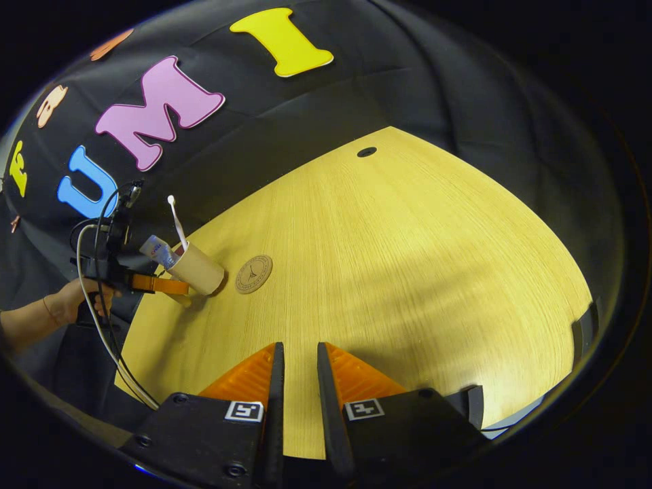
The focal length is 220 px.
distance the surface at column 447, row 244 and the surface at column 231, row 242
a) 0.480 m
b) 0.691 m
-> a) 0.480 m
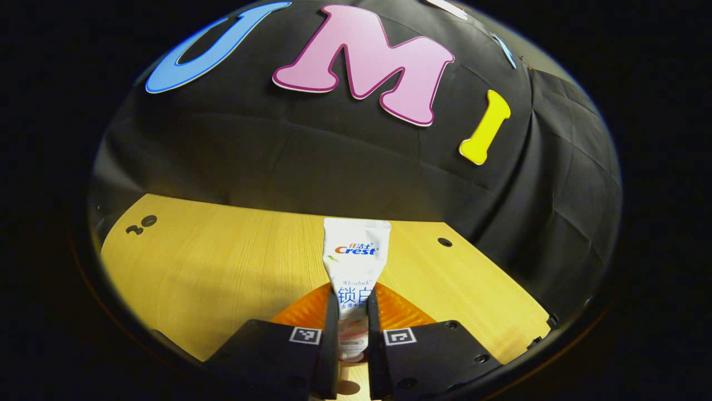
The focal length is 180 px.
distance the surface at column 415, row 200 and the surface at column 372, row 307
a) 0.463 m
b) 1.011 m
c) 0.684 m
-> a) 0.463 m
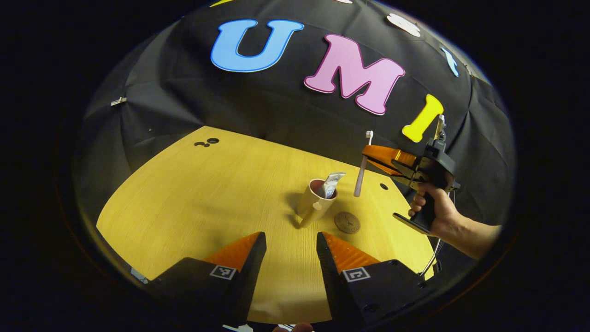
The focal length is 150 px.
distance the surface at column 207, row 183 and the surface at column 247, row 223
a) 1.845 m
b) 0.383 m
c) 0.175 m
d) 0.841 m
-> c) 0.175 m
